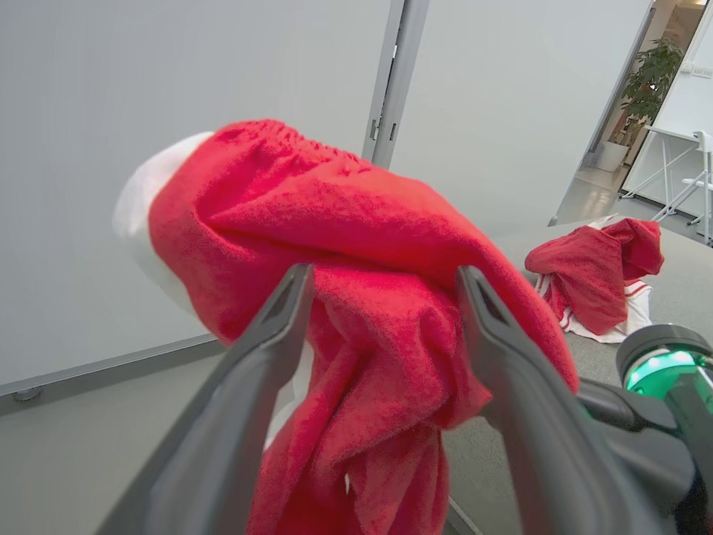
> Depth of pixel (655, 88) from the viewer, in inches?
~129.7 inches
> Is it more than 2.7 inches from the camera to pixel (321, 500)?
yes
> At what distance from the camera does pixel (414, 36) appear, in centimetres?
~67.4 centimetres
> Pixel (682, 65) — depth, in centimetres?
~295.6 centimetres
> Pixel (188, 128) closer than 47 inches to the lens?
yes
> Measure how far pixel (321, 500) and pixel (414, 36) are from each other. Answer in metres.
~0.762 metres
